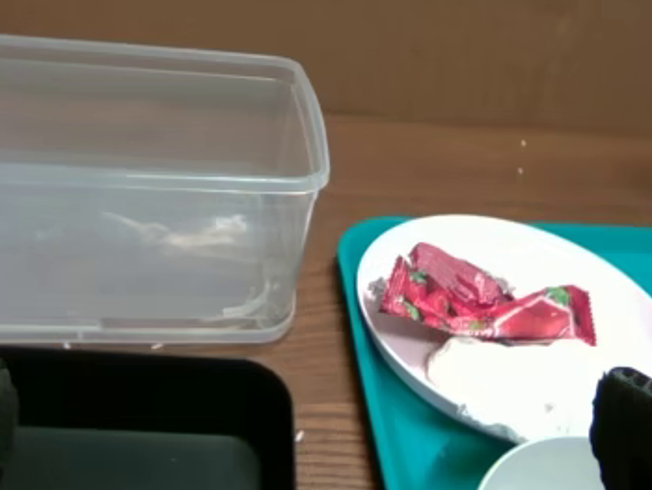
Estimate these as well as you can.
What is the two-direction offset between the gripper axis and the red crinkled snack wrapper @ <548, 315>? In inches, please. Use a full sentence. Aligning the claw with the red crinkled snack wrapper @ <548, 315> in the end effector's frame takes 5.3 inches right and 5.7 inches down.
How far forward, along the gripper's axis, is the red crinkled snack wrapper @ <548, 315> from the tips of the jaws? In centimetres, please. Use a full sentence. Along the tool axis, the red crinkled snack wrapper @ <548, 315> sits beyond the tool tip by 19.7 centimetres.
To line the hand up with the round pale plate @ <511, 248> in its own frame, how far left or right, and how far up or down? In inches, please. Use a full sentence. Aligning the claw with the round pale plate @ <511, 248> in gripper coordinates takes 5.6 inches right and 6.2 inches down.
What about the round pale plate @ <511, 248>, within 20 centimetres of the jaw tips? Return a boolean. false
